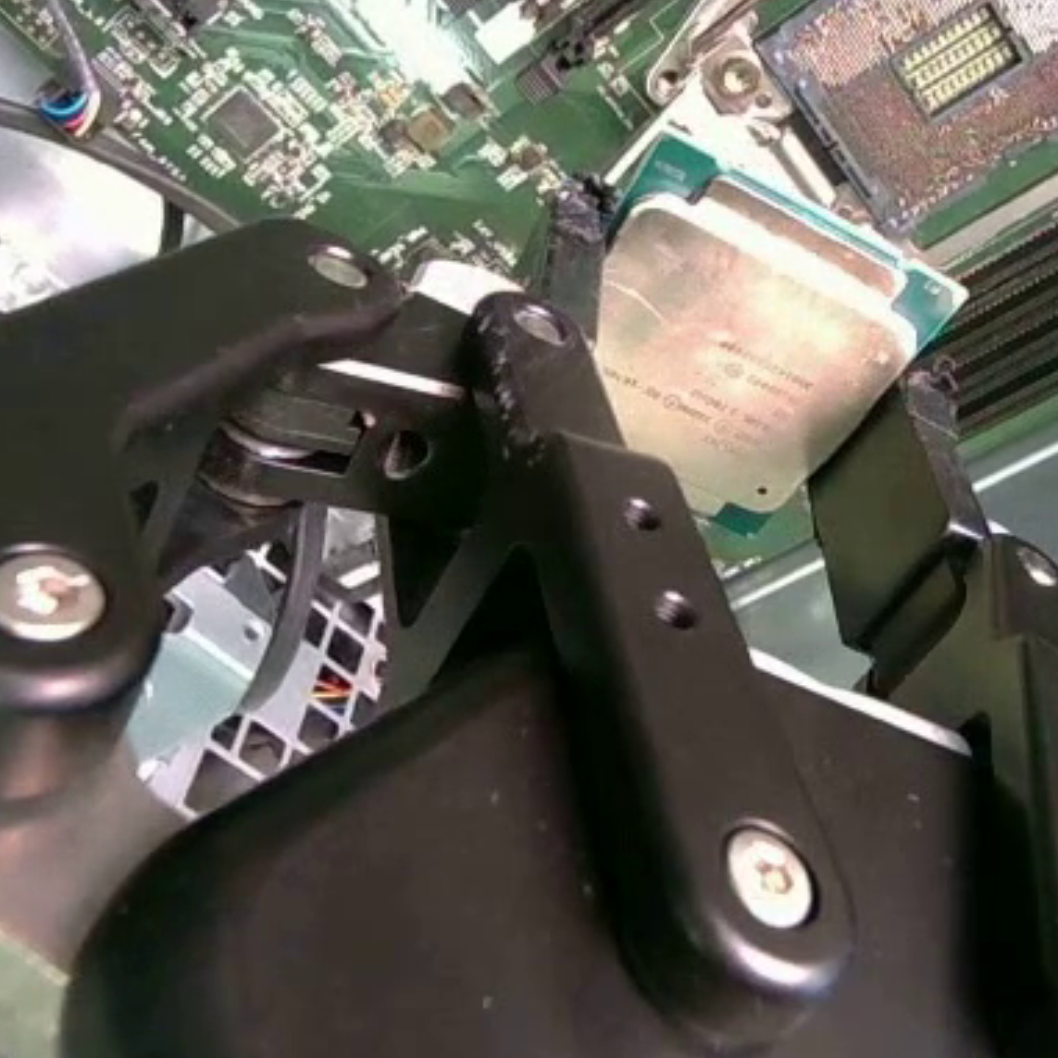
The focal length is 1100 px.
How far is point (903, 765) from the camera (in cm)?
8.8
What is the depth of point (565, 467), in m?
0.091
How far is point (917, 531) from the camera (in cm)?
13.0
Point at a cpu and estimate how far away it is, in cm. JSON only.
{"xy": [742, 367], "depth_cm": 14.5}
